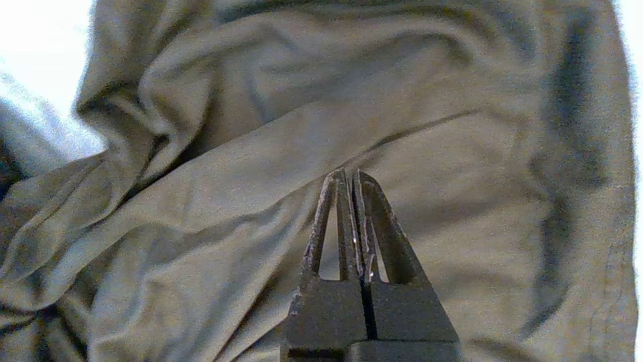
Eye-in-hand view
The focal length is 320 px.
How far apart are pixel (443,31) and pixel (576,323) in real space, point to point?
about 168 millimetres

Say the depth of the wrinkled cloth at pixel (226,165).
about 175 millimetres

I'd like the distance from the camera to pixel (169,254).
about 195 millimetres

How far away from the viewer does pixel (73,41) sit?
about 185 millimetres

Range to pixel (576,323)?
about 172 millimetres

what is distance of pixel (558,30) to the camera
about 147 millimetres

